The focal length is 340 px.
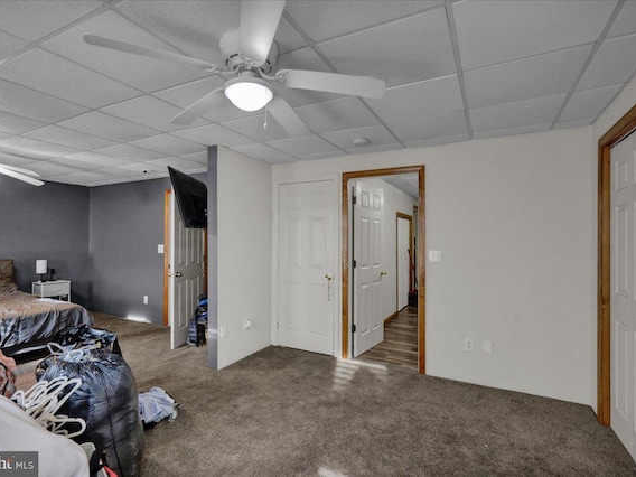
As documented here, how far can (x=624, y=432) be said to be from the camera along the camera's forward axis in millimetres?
2219

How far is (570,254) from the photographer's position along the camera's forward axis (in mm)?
2874

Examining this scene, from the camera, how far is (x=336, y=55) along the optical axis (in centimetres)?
177

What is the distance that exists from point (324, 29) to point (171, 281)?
3.53m

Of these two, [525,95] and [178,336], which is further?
[178,336]

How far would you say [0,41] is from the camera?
1675 mm

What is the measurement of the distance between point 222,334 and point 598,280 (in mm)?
3345

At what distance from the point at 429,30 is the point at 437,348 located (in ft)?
9.29

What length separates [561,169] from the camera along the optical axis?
2901 millimetres

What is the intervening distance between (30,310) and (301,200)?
317cm

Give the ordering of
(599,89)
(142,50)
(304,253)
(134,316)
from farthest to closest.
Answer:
(134,316) → (304,253) → (599,89) → (142,50)

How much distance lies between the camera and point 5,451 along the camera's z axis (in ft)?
3.37

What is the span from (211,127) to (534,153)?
2.86m

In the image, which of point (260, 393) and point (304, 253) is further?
point (304, 253)

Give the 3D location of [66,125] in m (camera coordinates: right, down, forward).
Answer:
(-2.17, -0.97, 2.91)

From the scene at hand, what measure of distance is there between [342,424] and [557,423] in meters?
1.61

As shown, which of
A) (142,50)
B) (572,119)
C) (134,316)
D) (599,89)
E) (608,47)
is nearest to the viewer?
(142,50)

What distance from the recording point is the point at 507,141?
122 inches

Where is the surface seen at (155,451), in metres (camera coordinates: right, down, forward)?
(-1.03, 1.35, 2.14)

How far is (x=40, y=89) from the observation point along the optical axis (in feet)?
7.21

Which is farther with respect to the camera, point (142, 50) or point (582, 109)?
point (582, 109)

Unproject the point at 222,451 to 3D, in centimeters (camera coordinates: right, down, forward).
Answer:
(-61, 137, 216)

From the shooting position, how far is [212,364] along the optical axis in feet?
11.5
